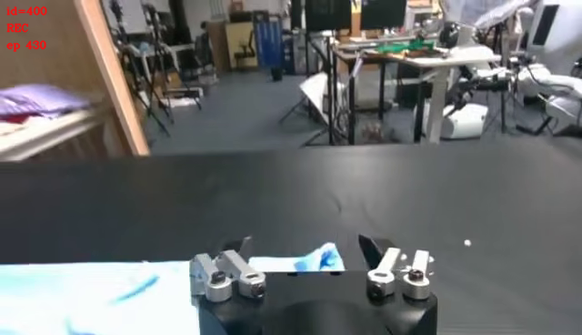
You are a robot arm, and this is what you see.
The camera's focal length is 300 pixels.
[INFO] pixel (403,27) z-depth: 359 centimetres
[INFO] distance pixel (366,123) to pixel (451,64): 169 centimetres
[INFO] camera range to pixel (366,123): 291 centimetres
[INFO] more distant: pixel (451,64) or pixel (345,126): Pixel (345,126)
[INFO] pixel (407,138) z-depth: 258 centimetres
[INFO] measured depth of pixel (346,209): 35 centimetres
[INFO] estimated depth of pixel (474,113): 236 centimetres
